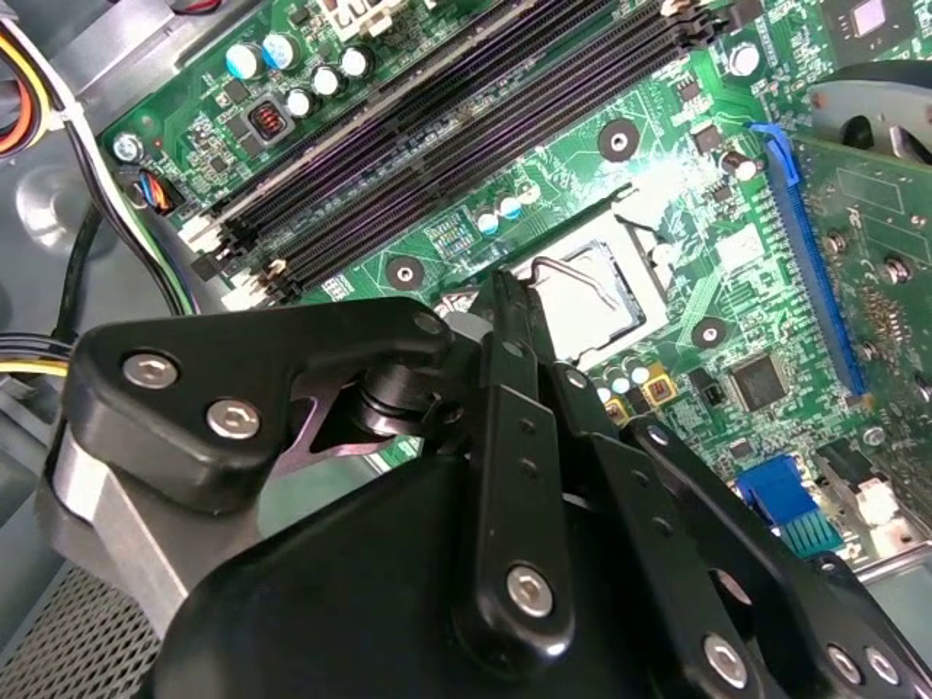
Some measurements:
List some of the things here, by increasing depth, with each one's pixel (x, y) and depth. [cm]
1. multicolored wire bundle: [47, 102]; 13.8 cm
2. green expansion card: [720, 268]; 18.7 cm
3. green motherboard: [739, 363]; 20.4 cm

